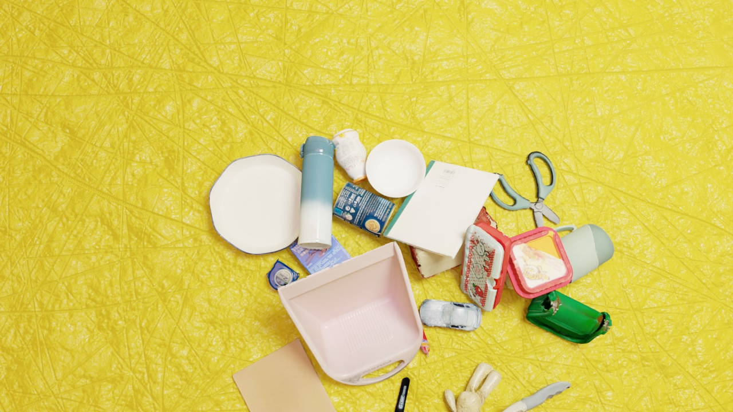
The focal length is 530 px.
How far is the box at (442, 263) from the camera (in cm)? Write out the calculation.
Edges: (416, 265), (496, 222)
Physical size ≈ 17.6 cm
Size in pixels = √((496 - 416)² + (265 - 222)²) = 91 px
Depth = focal length × physical size / size in pixels = 530 × 17.6 / 91 = 102.5 cm
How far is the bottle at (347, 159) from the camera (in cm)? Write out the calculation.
Edges: (339, 131), (362, 180)
Physical size ≈ 11.0 cm
Size in pixels = √((362 - 339)² + (180 - 131)²) = 54 px
Depth = focal length × physical size / size in pixels = 530 × 11.0 / 54 = 108.0 cm
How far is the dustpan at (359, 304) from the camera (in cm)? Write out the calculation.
Edges: (285, 309), (404, 260)
Physical size ≈ 23.2 cm
Size in pixels = √((404 - 285)² + (309 - 260)²) = 129 px
Depth = focal length × physical size / size in pixels = 530 × 23.2 / 129 = 95.3 cm
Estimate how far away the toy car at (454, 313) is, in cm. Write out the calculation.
Edges: (419, 311), (481, 317)
Physical size ≈ 12.3 cm
Size in pixels = √((481 - 419)² + (317 - 311)²) = 62 px
Depth = focal length × physical size / size in pixels = 530 × 12.3 / 62 = 105.1 cm
